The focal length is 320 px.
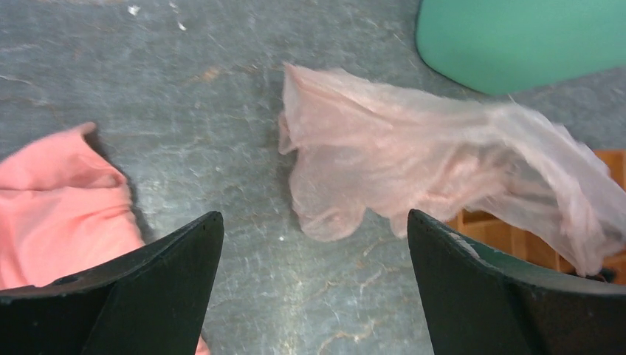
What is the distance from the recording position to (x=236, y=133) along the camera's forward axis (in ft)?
1.170

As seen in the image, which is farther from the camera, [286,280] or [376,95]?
[286,280]

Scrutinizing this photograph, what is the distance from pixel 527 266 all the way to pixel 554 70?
373 millimetres

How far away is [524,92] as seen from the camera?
0.505 metres

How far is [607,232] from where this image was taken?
27.8cm

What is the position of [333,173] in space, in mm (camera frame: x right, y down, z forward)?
(16, -5, 327)

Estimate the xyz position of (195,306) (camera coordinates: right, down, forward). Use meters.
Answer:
(-0.044, 0.046, 0.115)

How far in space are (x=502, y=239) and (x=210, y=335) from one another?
392 mm

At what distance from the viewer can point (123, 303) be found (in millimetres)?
73

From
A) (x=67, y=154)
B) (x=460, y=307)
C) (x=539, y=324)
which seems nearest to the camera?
(x=539, y=324)

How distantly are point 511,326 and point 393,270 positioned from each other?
0.363 meters

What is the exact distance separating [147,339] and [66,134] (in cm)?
28.6

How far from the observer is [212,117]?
349 millimetres

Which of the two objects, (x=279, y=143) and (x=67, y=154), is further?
(x=279, y=143)

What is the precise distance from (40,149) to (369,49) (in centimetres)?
37.1

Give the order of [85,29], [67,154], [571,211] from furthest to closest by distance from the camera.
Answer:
1. [85,29]
2. [67,154]
3. [571,211]

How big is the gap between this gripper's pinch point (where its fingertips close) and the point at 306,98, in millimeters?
178

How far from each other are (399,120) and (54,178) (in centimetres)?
32.1

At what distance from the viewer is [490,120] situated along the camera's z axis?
264 mm

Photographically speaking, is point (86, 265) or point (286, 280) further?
point (286, 280)

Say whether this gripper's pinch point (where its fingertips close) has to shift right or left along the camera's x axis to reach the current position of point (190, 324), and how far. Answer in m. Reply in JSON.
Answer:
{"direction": "left", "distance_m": 0.043}

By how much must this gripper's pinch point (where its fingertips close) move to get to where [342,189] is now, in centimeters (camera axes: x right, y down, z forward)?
(2.7, -0.7, 18.7)

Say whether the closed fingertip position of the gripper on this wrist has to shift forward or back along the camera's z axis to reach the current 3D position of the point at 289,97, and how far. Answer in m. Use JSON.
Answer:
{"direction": "forward", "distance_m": 0.160}

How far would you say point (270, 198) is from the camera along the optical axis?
367 mm

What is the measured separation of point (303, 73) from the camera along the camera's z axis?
0.294 meters

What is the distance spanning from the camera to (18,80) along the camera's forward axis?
0.962 feet

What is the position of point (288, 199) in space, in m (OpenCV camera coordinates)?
(-0.035, 0.024, 0.374)
